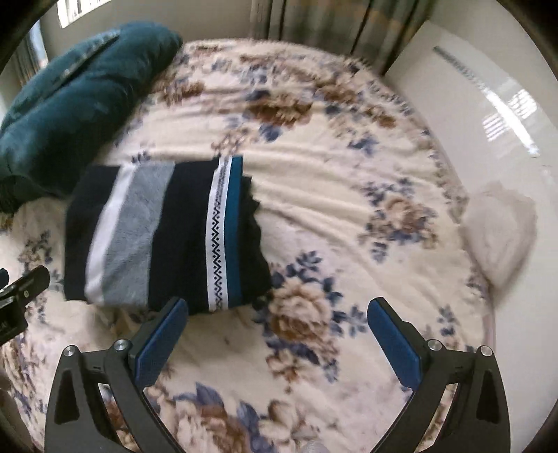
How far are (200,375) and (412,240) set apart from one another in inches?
20.42

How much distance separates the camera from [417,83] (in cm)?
63.0

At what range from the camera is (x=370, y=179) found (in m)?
0.470

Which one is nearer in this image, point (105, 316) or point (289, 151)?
point (105, 316)

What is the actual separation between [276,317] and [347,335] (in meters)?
0.136

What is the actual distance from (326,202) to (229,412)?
441 mm

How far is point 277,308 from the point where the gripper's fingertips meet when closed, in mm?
240

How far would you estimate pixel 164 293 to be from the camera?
8.87 inches

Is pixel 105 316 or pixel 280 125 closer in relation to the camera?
pixel 105 316

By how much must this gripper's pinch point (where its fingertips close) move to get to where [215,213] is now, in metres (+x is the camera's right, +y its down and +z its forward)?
(-0.078, -0.065, 0.123)

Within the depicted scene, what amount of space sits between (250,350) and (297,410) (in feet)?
0.463

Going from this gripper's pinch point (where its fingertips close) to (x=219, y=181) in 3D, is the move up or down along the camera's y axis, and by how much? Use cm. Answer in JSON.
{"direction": "up", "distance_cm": 10.9}

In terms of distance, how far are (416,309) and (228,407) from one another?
16.57 inches

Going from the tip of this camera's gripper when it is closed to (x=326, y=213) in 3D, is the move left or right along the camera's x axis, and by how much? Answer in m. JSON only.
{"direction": "right", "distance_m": 0.095}

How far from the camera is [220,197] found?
10.12 inches

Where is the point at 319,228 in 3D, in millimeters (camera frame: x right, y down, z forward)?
(80, -16, 411)

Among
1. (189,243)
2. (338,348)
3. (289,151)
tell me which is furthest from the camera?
(289,151)

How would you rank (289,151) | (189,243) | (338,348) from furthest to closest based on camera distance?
(289,151) → (338,348) → (189,243)

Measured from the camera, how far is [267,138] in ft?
1.525

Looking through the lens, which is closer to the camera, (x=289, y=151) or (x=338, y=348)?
(x=338, y=348)

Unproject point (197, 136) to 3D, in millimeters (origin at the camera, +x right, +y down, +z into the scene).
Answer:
(-190, -236, 441)

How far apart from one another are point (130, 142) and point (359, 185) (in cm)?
58.0

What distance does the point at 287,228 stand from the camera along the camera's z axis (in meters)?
0.400

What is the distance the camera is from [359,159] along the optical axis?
19.06 inches

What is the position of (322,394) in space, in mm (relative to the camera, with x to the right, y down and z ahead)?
(78, 279, 299)

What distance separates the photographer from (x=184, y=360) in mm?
293

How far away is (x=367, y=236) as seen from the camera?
0.420m
